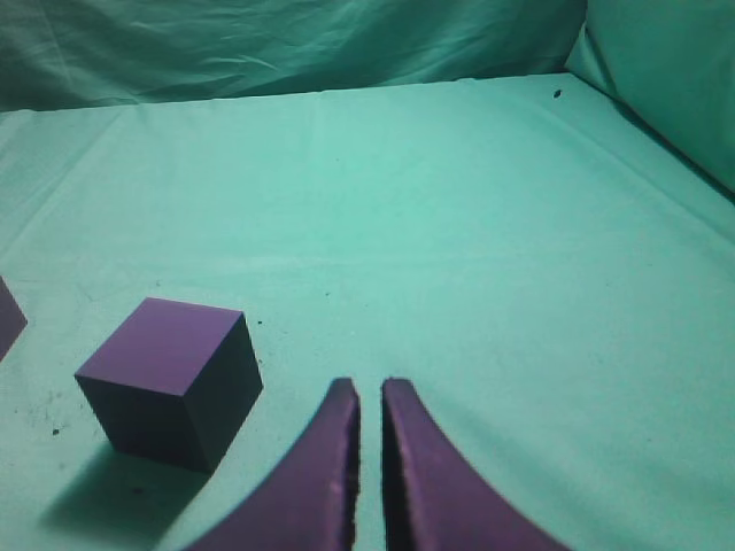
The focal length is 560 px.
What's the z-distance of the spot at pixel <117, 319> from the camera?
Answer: 360 mm or so.
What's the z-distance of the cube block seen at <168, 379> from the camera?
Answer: 241 mm or so.
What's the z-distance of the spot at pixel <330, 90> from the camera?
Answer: 681 mm or so.
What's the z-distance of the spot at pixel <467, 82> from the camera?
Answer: 667 mm or so.
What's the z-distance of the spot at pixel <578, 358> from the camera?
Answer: 307 mm or so.
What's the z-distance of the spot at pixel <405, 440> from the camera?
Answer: 89 mm or so.
